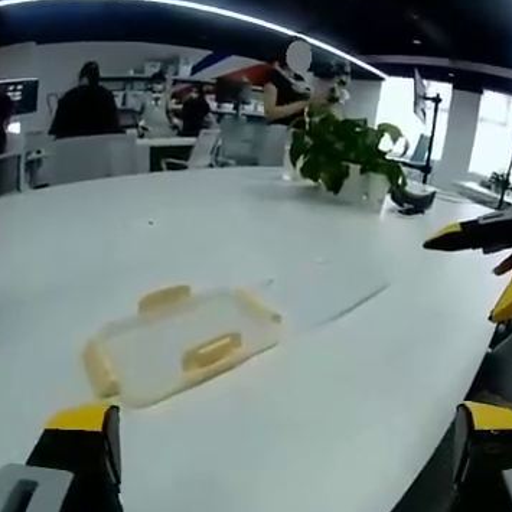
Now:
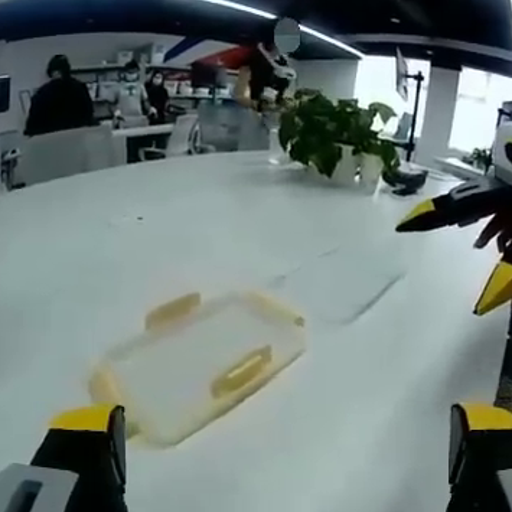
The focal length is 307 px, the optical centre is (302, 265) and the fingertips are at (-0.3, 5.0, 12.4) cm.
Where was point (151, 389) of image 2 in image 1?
[136, 361]
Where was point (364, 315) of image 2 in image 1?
[343, 317]
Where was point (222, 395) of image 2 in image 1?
[194, 368]
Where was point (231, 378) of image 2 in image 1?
[201, 354]
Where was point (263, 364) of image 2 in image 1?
[233, 346]
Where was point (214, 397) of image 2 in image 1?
[185, 368]
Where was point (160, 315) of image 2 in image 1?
[152, 301]
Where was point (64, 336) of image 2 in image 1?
[67, 315]
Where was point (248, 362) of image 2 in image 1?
[219, 342]
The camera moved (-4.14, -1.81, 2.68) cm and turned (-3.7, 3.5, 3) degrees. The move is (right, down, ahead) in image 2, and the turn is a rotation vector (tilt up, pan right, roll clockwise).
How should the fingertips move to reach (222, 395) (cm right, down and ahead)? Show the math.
In image 1: (194, 368)
Lens distortion: too large to triangulate
Estimated depth ≈ 20.4 cm
Right of the camera ≈ -5.8 cm
Down from the camera ≈ 9.5 cm
From the fingertips = (right, down, depth) − fingertips = (-5.8, 9.5, 20.4) − (-0.3, 5.0, 12.4) = (-5.5, 4.5, 8.0) cm
Would the fingertips close on that exact spot? no
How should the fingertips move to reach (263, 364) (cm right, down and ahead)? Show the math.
In image 1: (233, 346)
Lens distortion: small
With the camera's turn undone = (233, 346) rotated by (3.7, -3.5, -3) degrees = (218, 330)
Parallax in x = 218 − 263 = -45 px
Pixels from centre = 218 − 302 = -84 px
Depth = (focal length × move right − pixels from centre × move ahead) / parallax = (307 × (-4.14) − (-84) × 2.68) / (-45) = (-1270.98 − (-225.12)) / (-45) = -1045.86 / (-45) = 23.2 cm
Right of the camera ≈ -3.1 cm
Down from the camera ≈ 7.7 cm
From the fingertips = (right, down, depth) − fingertips = (-3.1, 7.7, 23.2) − (-0.3, 5.0, 12.4) = (-2.8, 2.7, 10.8) cm
Would the fingertips close on that exact spot? no
